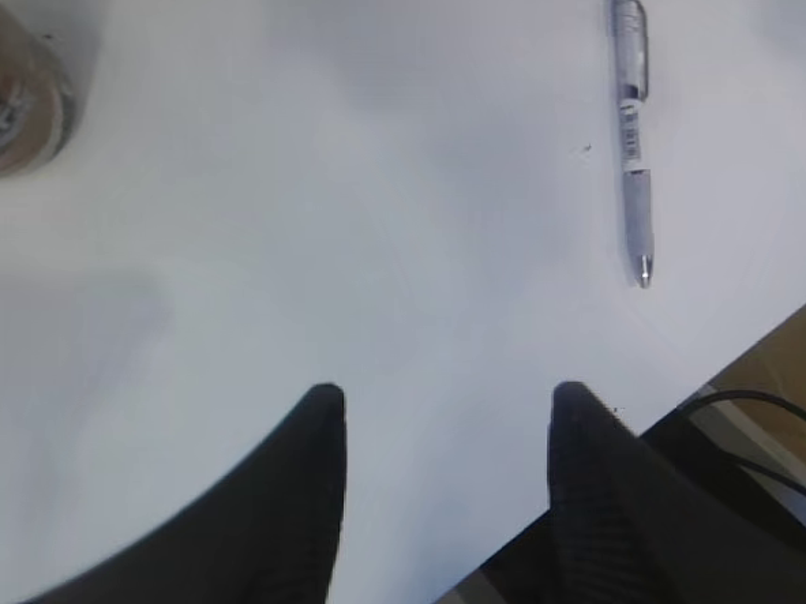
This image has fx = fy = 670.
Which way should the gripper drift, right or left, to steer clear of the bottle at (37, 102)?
right
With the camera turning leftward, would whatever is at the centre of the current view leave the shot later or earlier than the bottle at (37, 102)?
earlier
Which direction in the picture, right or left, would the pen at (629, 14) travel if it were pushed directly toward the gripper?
left
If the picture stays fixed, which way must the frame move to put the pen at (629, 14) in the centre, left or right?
right
